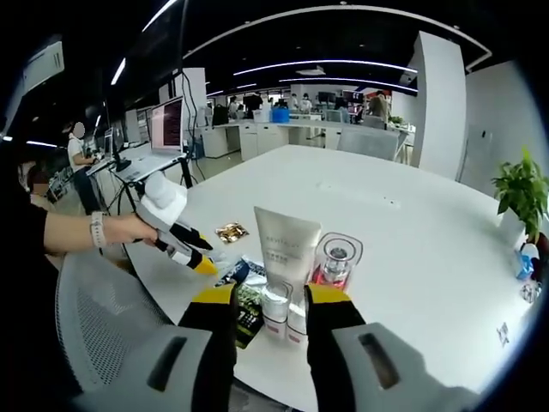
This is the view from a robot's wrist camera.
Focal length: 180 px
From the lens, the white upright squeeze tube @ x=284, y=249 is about 155 mm away.
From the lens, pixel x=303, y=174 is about 715 mm away.
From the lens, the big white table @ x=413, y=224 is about 392 mm away.
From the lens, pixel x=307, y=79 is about 4637 mm away.
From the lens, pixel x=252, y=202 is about 545 mm away.
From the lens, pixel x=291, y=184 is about 640 mm away.
